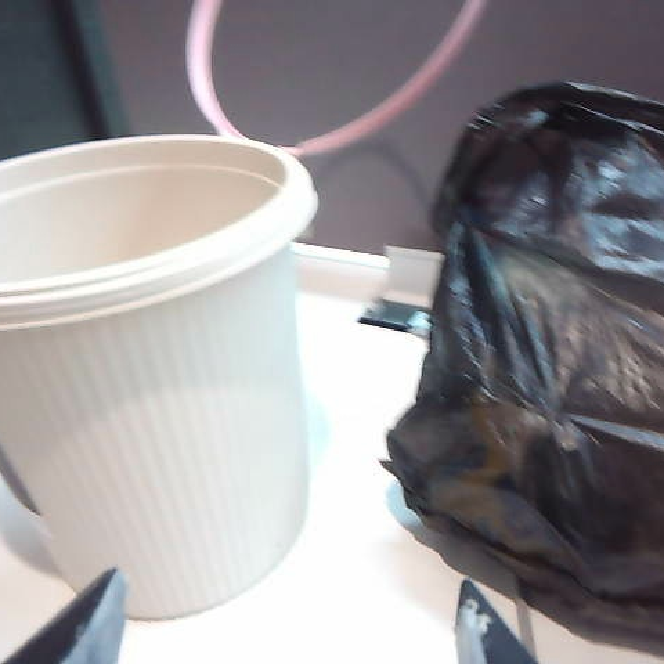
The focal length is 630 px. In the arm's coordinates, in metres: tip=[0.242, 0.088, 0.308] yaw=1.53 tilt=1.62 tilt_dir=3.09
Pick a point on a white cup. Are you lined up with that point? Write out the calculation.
White cup: pixel (97, 291)
Where the gripper would land if lowered straight down: below the image
Offset right in the image ≈ -0.101 m
Offset up in the image ≈ 0.171 m
Image right, in the arm's axes = (cos(yaw), sin(yaw)) = (cos(1.53), sin(1.53)) = (0.041, 0.999)
Image up, in the arm's axes = (-sin(yaw), cos(yaw)) = (-0.999, 0.041)
Move = offset right · image right + offset up · image up = -0.101 · (0.041, 0.999) + 0.171 · (-0.999, 0.041) = (-0.175, -0.094) m
Target = tip + move = (0.242, 0.088) + (-0.175, -0.094) = (0.067, -0.006) m
Distance to move = √((-0.175)² + (-0.094)²) = 0.199 m
Lined up (within 0.02 m)? 0.199 ≥ 0.02, so no
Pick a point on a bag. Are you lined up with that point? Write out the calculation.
Bag: pixel (589, 432)
Where the gripper would land if lowered straight down: below the image
Offset right in the image ≈ 0.122 m
Offset up in the image ≈ 0.208 m
Image right, in the arm's axes = (cos(yaw), sin(yaw)) = (cos(1.53), sin(1.53)) = (0.041, 0.999)
Image up, in the arm's axes = (-sin(yaw), cos(yaw)) = (-0.999, 0.041)
Move = offset right · image right + offset up · image up = 0.122 · (0.041, 0.999) + 0.208 · (-0.999, 0.041) = (-0.203, 0.130) m
Target = tip + move = (0.242, 0.088) + (-0.203, 0.130) = (0.039, 0.218) m
Distance to move = √((-0.203)² + 0.130²) = 0.241 m
Lined up (within 0.02 m)? 0.241 ≥ 0.02, so no
